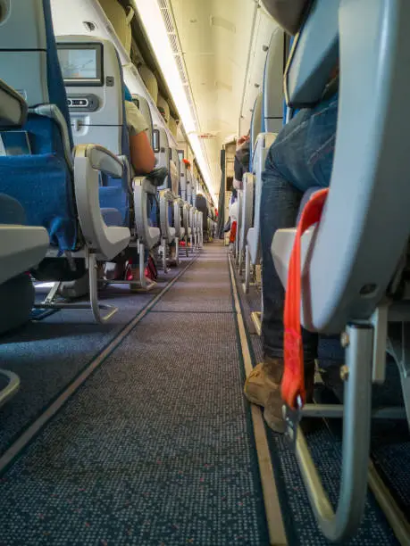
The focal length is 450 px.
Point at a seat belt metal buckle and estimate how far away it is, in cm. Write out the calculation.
Location: (292, 420)
Opposite edges: (293, 447), (298, 394)
Apparent size = √((298 - 293)² + (447 - 394)²) = 53 px
Actual size ≈ 6.4 cm
Distance = focal length × actual size / apparent size = 450 × 6.4 / 53 = 54.3 cm
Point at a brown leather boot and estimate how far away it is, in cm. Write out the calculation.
Location: (278, 401)
Opposite edges: (267, 424), (313, 360)
Apparent size = √((313 - 267)² + (424 - 360)²) = 79 px
Actual size ≈ 15.3 cm
Distance = focal length × actual size / apparent size = 450 × 15.3 / 79 = 87.2 cm
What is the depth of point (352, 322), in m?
0.492
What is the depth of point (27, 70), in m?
1.233
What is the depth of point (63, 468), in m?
0.757
